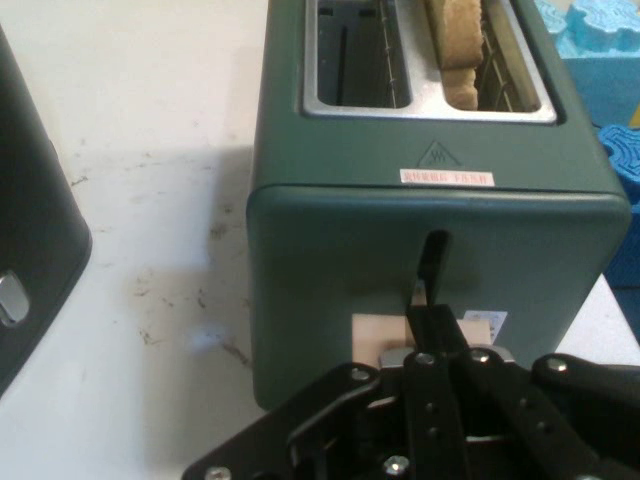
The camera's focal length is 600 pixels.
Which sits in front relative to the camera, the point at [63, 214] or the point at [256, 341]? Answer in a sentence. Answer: In this photo, of the point at [63, 214] and the point at [256, 341], the one closer to the camera is the point at [256, 341].
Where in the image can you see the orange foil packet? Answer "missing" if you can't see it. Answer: missing
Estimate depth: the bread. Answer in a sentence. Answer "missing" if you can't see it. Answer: The estimated depth of the bread from the camera is 22.8 cm.
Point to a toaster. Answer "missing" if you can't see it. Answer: [329, 249]
